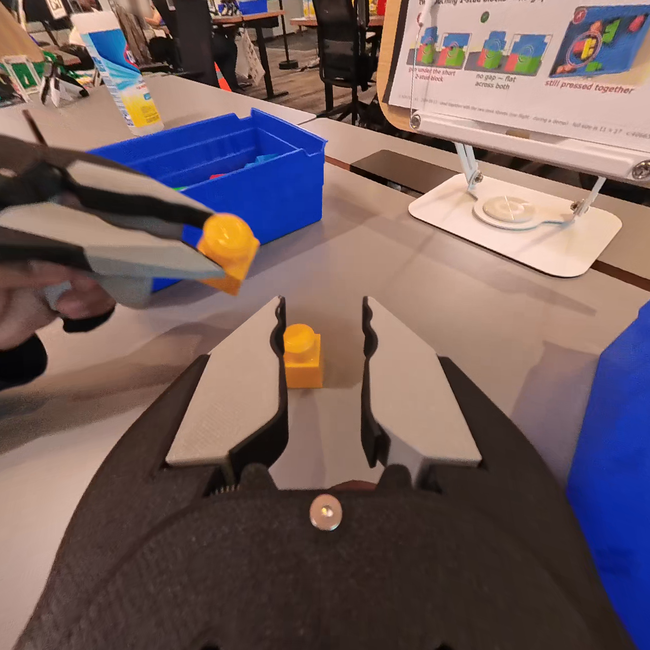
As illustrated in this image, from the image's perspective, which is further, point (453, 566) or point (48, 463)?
point (48, 463)

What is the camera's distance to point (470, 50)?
0.24 meters

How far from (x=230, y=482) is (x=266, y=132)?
1.651 ft

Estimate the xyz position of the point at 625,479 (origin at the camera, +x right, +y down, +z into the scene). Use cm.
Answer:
(13.8, 7.1, 12.5)

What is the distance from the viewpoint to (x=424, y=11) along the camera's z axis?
0.24 meters

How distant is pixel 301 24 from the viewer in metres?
2.43

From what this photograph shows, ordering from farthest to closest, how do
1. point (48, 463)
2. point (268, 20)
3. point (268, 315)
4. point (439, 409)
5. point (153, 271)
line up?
point (268, 20) > point (48, 463) > point (153, 271) > point (268, 315) > point (439, 409)

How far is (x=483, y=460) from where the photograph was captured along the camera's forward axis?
6.2cm

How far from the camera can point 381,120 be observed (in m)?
2.46

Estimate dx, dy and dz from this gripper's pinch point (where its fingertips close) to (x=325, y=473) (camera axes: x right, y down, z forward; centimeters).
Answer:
(0.0, 12.1, 4.3)

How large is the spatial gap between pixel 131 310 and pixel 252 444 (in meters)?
0.33

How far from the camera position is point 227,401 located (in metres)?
0.08

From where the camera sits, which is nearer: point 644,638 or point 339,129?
point 644,638

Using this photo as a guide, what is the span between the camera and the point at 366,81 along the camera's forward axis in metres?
2.42

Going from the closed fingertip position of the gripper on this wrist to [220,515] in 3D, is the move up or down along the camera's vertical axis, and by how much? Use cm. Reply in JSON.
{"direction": "down", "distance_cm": 4.9}

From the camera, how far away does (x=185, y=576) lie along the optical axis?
4.2cm

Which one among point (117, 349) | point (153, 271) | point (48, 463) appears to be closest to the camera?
point (153, 271)

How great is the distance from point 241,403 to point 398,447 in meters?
0.04

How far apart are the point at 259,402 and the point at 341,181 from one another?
19.17 inches

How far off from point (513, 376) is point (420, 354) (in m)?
0.19

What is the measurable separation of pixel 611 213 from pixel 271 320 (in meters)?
0.50

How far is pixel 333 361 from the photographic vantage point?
0.25m

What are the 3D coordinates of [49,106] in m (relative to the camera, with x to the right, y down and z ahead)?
(-1.041, -0.826, 1.032)

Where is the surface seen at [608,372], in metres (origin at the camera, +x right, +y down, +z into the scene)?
(0.208, 0.035, 0.200)

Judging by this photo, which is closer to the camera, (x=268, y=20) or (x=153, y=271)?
(x=153, y=271)

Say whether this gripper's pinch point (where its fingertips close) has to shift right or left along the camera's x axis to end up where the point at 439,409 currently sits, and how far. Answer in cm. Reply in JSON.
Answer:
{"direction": "right", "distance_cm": 3.1}

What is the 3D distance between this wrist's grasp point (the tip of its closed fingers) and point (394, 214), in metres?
0.31
